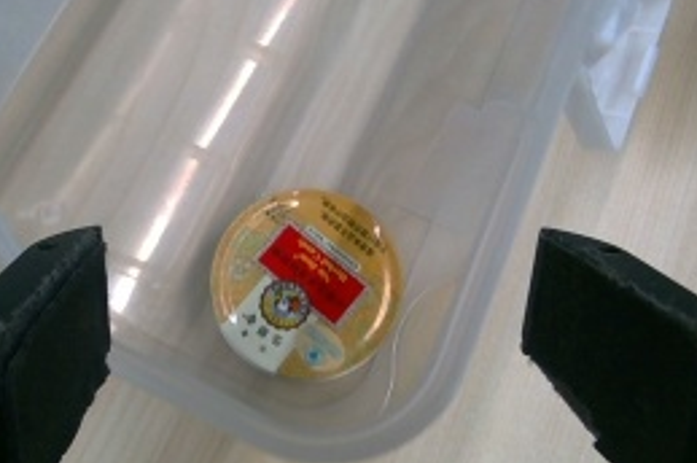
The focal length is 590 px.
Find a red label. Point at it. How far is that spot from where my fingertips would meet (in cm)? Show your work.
Where the fingertips would meet: pixel (316, 265), depth ≈ 11.4 cm
Red label: pixel (308, 281), depth ≈ 21.3 cm
Ahead = object depth - fingertip depth = 21.3 - 11.4 = 9.9 cm
Right of the fingertips ≈ 0.5 cm
Down from the fingertips ≈ 1.2 cm
Total distance = √(ahead² + right² + down²) = √(9.9² + 0.5² + 1.2²) = 10.0 cm
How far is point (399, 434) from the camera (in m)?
0.22
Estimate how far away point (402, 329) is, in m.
0.23
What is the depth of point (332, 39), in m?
0.27
